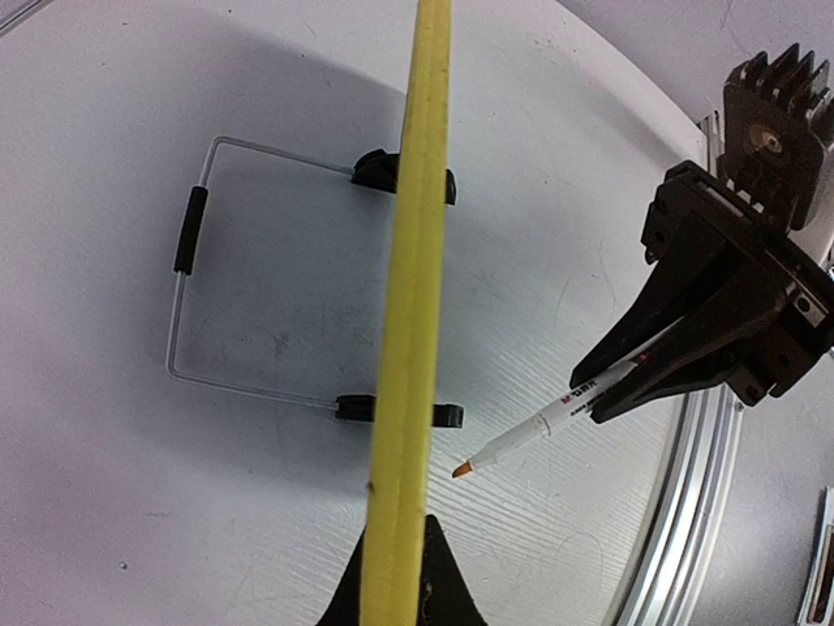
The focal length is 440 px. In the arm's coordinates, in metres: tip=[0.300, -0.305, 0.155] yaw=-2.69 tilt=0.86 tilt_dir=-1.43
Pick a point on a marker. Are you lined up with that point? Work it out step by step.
Marker: at (575, 404)
Going straight down, the gripper lands at: (313, 490)
Error right in the image ≈ 0.068 m
Error up in the image ≈ 0.034 m
Image right, in the arm's axes = (cos(yaw), sin(yaw)) = (cos(-2.69), sin(-2.69)) = (-0.900, -0.436)
Image up, in the arm's axes = (-sin(yaw), cos(yaw)) = (0.436, -0.900)
Move = error right × image right + error up × image up = 0.068 × (-0.900, -0.436) + 0.034 × (0.436, -0.900) = (-0.046, -0.060) m
New position = tip + move = (0.300, -0.305) + (-0.046, -0.060) = (0.254, -0.365) m
Length of the move = √((-0.046)² + (-0.060)²) = 0.076 m
Lined up (within 0.02 m)? 0.076 ≥ 0.02, so no
